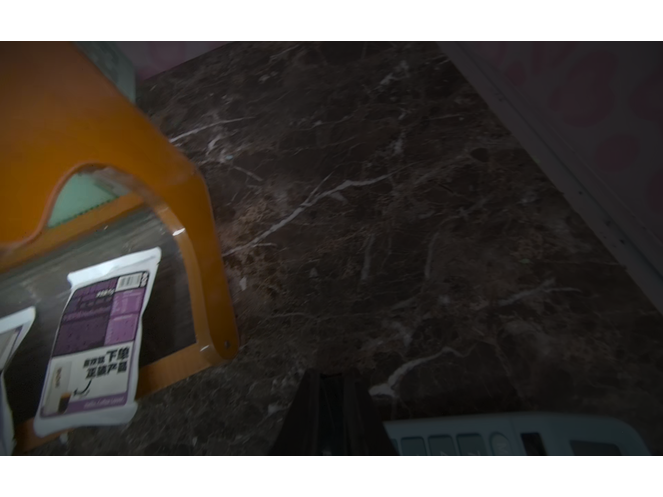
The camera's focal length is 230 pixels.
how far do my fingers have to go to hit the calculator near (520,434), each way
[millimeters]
right by 112, down by 64 and forward by 15

